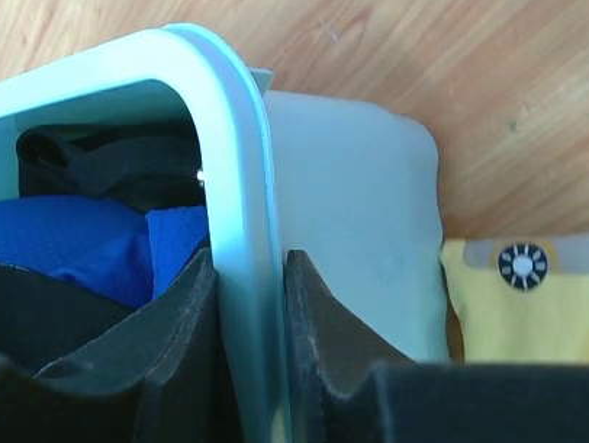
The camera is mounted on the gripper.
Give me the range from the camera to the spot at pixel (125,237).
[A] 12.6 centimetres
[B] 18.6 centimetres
[B] 18.6 centimetres
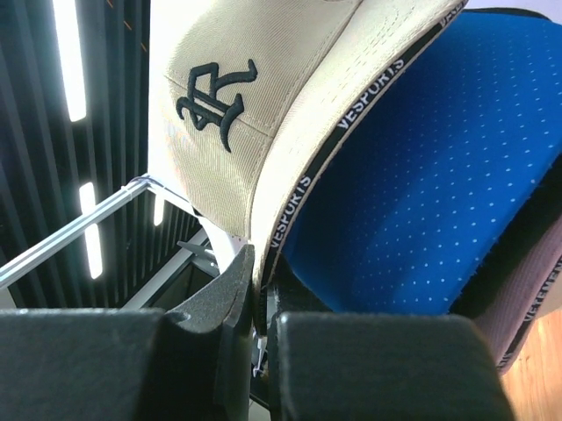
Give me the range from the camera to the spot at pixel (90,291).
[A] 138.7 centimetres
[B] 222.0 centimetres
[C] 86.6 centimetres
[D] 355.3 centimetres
[D] 355.3 centimetres
